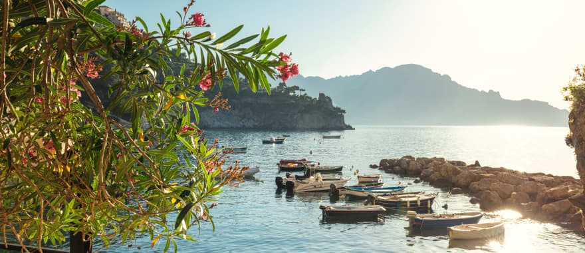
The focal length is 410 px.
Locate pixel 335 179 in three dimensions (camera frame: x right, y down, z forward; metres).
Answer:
(4.75, 5.85, 45.84)

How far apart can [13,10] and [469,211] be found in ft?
122

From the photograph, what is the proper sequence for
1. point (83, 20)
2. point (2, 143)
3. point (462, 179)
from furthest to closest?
point (462, 179)
point (2, 143)
point (83, 20)

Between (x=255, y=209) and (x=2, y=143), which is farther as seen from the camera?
(x=255, y=209)

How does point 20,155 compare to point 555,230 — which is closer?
point 20,155

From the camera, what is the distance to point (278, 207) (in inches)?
1457

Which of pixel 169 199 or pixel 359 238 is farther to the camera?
pixel 359 238

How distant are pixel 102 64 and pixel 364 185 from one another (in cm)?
4454

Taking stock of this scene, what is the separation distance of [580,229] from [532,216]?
434 centimetres

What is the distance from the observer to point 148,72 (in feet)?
11.2

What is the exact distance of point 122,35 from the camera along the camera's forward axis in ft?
11.5

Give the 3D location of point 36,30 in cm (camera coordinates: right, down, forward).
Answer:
(-211, -79, 341)

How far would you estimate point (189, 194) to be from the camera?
3.95 m

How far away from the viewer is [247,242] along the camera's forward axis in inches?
1019

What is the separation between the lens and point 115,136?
3484mm

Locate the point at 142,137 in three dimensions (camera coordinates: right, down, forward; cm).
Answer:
(-143, 10, 395)

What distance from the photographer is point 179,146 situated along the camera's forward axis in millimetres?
4809

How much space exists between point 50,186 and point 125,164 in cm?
105

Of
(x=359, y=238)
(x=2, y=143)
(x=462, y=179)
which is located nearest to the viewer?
(x=2, y=143)

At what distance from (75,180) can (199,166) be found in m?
1.25

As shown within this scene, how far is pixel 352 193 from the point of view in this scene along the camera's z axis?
4056 centimetres

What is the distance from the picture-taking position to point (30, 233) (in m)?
4.82

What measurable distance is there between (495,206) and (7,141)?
3894 centimetres
